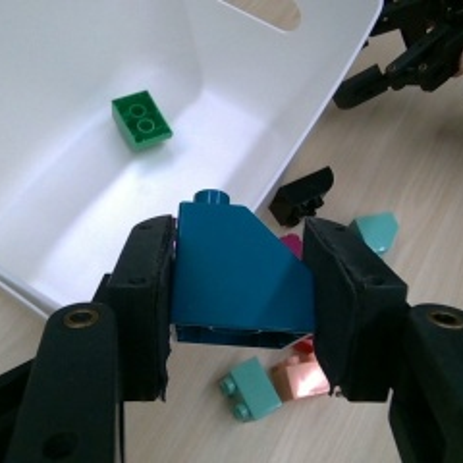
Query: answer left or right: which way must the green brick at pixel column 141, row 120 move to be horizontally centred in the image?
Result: Right
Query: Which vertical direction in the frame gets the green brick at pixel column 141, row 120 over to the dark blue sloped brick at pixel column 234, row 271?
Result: Down
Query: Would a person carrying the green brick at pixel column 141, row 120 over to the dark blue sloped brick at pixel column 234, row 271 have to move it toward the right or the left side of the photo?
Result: Right
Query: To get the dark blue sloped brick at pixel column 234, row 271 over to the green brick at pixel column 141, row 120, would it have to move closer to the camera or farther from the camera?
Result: Farther
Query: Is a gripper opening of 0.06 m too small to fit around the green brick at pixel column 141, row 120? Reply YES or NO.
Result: NO
